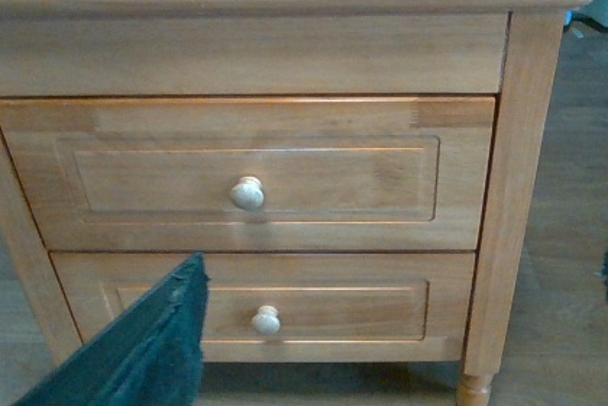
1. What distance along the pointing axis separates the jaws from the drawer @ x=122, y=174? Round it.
30cm.
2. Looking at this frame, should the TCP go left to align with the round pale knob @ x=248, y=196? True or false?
True.
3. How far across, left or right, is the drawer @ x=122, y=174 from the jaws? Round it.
19cm left.
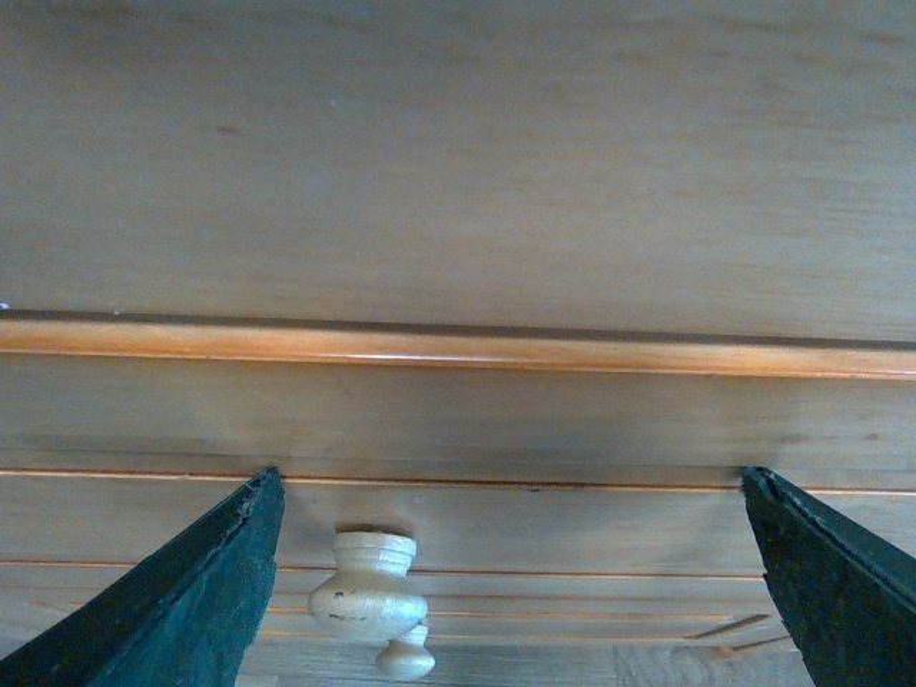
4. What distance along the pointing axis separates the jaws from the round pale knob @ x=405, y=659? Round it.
7cm.
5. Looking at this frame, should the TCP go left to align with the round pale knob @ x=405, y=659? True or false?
True.
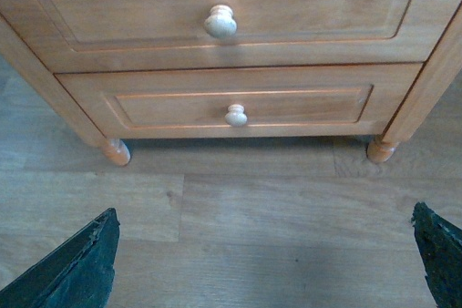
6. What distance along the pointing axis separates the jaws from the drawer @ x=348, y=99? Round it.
29cm.
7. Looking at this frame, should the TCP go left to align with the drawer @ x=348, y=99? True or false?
False.
